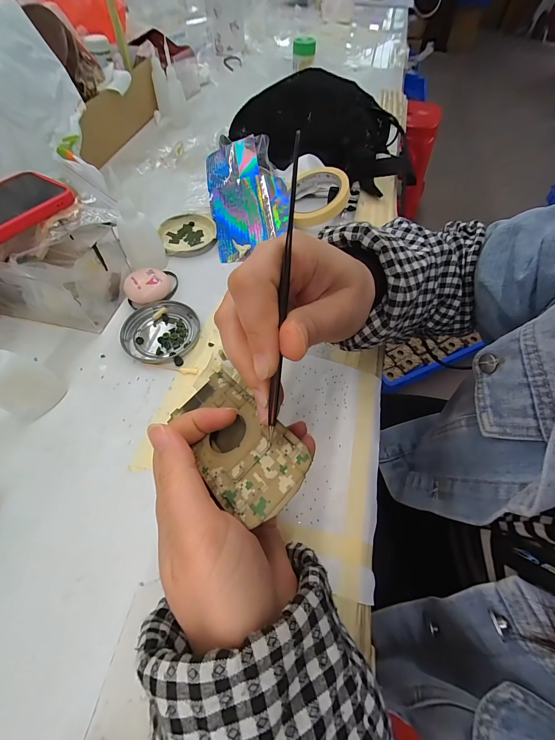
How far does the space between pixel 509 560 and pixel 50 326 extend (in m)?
0.46

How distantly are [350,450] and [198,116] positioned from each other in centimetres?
107.3

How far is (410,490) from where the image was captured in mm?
329

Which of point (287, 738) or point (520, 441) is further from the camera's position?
point (520, 441)

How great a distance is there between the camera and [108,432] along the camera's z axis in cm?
26.2

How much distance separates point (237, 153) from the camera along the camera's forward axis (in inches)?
16.05

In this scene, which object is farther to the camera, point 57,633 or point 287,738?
point 57,633

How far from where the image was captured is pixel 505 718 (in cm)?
15.4

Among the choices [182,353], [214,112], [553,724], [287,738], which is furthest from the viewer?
[214,112]

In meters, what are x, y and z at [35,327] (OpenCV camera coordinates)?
(-0.262, -0.046, 0.319)

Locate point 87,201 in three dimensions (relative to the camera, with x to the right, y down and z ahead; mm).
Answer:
(-220, -195, 340)

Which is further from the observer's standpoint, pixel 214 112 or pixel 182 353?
pixel 214 112

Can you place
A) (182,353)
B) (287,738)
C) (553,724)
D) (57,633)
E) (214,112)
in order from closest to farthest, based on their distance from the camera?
(287,738), (553,724), (57,633), (182,353), (214,112)

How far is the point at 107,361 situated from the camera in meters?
0.30

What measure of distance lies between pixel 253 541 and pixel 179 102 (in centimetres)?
74.7

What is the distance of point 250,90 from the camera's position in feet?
2.83

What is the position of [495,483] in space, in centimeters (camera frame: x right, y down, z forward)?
(17.1, 8.9, 23.2)

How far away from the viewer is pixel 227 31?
0.82 m

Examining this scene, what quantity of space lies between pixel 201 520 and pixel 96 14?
3.028 ft

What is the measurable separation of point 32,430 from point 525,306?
435 mm

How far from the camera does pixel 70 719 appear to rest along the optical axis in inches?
6.87

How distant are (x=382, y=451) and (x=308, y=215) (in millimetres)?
351

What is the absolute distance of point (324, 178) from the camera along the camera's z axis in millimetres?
431
